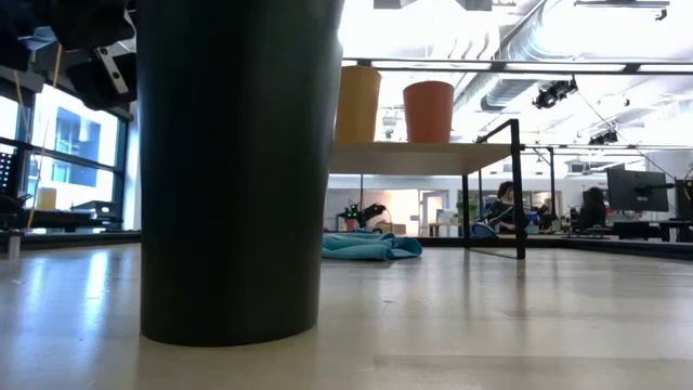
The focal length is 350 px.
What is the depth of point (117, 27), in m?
0.296
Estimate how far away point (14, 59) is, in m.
0.345
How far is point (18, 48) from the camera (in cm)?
33.9
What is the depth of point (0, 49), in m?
0.336
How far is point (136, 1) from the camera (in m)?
0.335
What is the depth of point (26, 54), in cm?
35.2
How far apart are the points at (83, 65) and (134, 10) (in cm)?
7.9
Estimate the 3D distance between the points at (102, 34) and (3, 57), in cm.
14.0
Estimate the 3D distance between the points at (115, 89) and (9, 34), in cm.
10.6
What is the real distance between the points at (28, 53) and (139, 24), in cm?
11.9
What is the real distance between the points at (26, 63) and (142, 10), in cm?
13.3
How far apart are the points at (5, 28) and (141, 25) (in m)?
0.105
